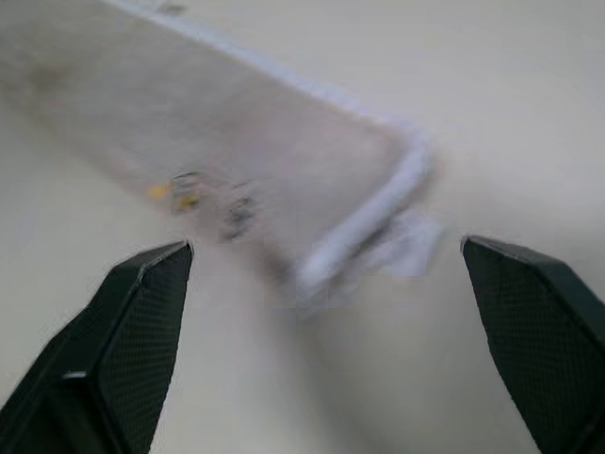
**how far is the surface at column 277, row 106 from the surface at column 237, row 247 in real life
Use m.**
Looks like 0.078 m.

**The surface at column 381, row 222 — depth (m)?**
Looks like 0.156 m.

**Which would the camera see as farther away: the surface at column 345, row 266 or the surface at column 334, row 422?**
the surface at column 345, row 266

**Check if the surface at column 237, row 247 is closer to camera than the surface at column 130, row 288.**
no

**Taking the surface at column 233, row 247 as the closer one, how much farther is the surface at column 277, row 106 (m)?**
I'd say 0.036 m.

